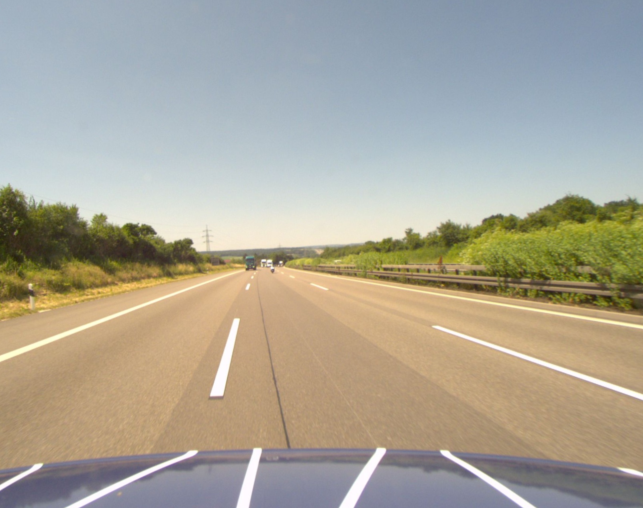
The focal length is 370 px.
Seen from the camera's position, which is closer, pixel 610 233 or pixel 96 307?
pixel 610 233

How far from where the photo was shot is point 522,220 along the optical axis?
53322 millimetres

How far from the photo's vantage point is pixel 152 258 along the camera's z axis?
46574 mm

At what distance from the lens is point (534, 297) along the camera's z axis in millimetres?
12907

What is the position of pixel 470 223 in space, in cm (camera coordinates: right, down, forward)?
(2410, -502, 6790)

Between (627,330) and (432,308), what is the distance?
4667 mm

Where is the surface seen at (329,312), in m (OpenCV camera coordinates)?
(0.11, 1.87, 11.81)

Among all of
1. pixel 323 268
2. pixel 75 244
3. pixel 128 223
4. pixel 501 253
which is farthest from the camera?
pixel 323 268

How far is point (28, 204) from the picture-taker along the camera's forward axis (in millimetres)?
22419

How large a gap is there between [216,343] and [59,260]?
23267 millimetres

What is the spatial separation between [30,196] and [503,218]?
56818mm

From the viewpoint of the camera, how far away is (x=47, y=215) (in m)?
25.3

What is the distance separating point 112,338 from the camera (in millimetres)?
7842

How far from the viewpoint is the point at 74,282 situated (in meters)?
20.9

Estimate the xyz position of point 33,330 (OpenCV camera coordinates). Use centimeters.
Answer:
(-808, 212, 887)

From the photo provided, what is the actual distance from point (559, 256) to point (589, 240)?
816 mm

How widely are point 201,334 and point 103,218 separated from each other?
31288 millimetres

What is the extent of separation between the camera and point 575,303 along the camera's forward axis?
1131 centimetres

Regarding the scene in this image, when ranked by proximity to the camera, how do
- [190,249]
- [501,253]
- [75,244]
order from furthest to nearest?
1. [190,249]
2. [75,244]
3. [501,253]

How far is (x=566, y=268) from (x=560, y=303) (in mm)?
1087

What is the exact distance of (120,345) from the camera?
23.3 feet

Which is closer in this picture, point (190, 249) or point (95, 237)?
point (95, 237)

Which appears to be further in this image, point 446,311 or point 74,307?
point 74,307
